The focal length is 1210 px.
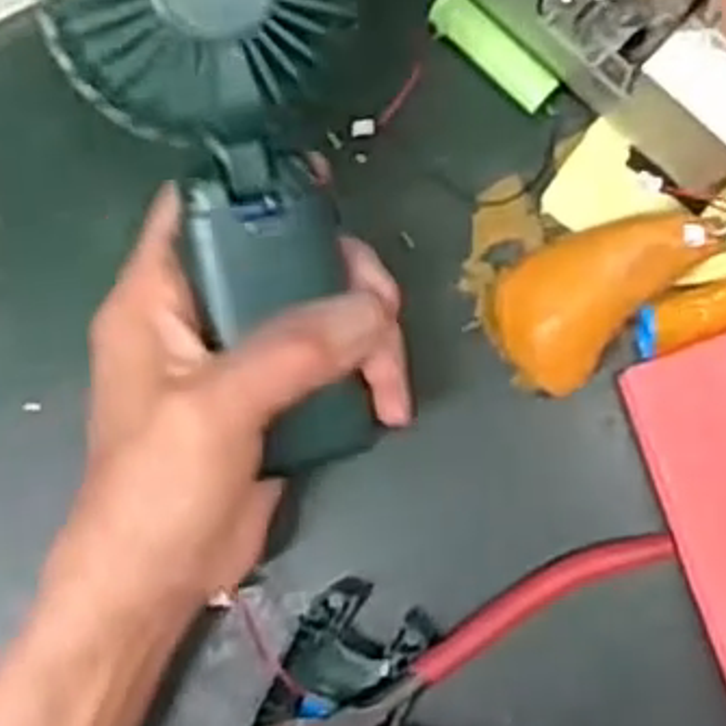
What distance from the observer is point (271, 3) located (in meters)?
0.335

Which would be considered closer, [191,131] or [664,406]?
[191,131]

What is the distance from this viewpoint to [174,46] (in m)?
0.333

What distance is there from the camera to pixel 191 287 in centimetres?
36.2

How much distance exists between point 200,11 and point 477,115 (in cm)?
11.5

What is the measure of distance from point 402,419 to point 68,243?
0.150 m

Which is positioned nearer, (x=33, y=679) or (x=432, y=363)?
(x=33, y=679)

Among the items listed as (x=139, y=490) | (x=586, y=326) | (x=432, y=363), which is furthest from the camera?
(x=432, y=363)

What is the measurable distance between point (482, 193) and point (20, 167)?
0.159 m

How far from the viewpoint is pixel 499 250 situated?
41.5 cm

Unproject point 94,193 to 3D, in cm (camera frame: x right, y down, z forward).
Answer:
(-9.5, -6.0, 44.3)

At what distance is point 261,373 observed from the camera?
13.30 inches

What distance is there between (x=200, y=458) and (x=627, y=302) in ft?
0.474

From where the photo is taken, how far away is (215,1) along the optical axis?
13.02 inches

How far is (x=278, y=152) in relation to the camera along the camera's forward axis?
361 millimetres

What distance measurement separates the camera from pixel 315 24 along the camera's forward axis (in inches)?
13.46

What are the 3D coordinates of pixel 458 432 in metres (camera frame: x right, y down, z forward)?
(0.037, 0.027, 0.468)

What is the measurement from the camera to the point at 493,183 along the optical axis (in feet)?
1.356

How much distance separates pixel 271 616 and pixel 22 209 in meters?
0.166

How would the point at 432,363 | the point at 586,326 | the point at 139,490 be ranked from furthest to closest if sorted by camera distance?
1. the point at 432,363
2. the point at 586,326
3. the point at 139,490

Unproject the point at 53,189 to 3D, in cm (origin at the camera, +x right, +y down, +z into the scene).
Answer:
(-10.8, -6.1, 43.9)

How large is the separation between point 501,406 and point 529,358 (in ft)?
0.279

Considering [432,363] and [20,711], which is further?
[432,363]
